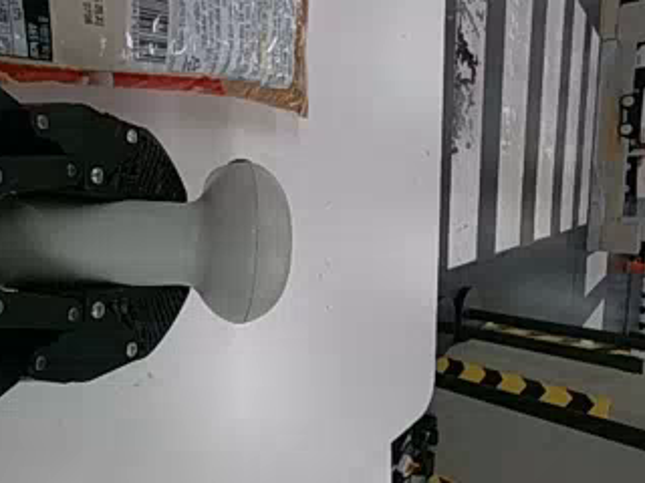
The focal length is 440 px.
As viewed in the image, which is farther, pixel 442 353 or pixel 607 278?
pixel 607 278

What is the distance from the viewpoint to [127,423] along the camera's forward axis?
0.816 feet

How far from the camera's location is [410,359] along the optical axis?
0.51 metres

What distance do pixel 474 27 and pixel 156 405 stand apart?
263.9cm

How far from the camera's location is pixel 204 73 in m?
0.23

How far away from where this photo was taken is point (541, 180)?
3663 mm

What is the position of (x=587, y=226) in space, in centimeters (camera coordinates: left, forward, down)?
(-336.6, 552.0, -19.2)

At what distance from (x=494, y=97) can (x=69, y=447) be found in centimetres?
292.1

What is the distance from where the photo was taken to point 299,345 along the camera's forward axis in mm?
356

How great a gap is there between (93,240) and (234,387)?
18.6cm

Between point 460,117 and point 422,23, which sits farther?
point 460,117

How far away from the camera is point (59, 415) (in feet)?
0.72

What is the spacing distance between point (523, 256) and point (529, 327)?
3.962ft

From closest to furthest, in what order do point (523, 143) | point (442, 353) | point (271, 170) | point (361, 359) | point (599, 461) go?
point (271, 170), point (361, 359), point (599, 461), point (442, 353), point (523, 143)

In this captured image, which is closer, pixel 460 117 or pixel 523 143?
pixel 460 117

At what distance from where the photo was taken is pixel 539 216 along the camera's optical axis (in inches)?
146.39

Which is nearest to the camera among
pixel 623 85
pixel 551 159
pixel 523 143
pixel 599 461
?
pixel 599 461

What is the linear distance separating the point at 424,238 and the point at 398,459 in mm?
1843

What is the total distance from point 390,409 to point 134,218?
0.40 meters

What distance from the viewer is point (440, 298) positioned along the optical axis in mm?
2276

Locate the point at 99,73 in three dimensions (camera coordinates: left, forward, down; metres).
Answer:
(0.098, 0.191, -0.074)

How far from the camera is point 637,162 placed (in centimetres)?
734.2

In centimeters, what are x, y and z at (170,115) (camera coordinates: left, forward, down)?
(8.8, 25.3, -7.3)
